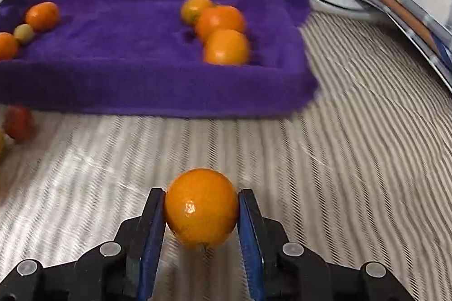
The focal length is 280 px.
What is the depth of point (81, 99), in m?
0.183
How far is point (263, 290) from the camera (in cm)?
6.6
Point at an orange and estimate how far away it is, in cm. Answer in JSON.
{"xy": [202, 205], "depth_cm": 10.1}
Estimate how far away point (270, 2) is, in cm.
26.3
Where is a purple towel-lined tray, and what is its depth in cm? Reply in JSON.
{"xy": [111, 19], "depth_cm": 28.7}
